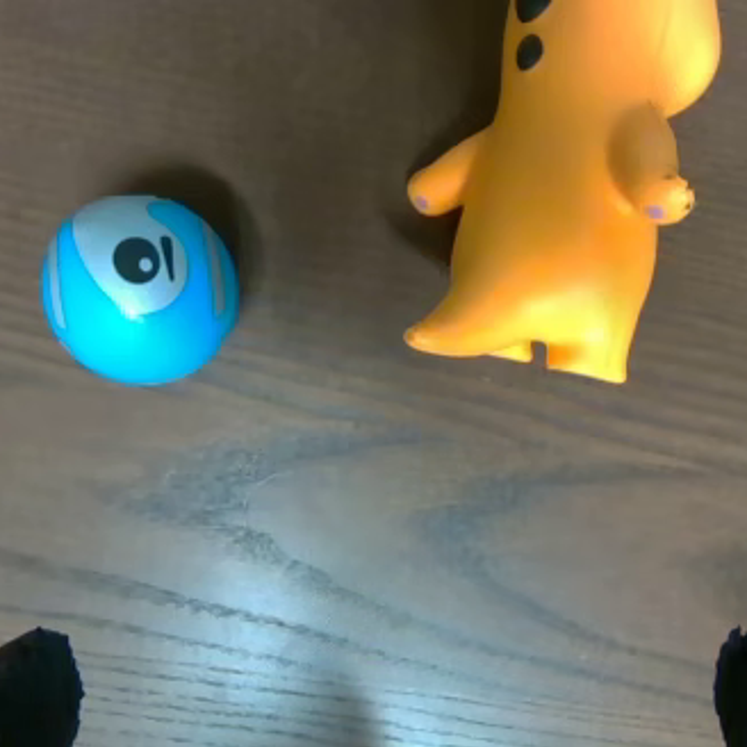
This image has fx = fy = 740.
### Which way, left or right, should the robot turn its wrist to bring the yellow toy to the middle of the picture? Format: JSON
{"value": "right"}

### Hooking the yellow toy and towing it rightward across the picture would take it which way, toward the centre or away from the centre? Format: JSON
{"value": "away from the centre"}

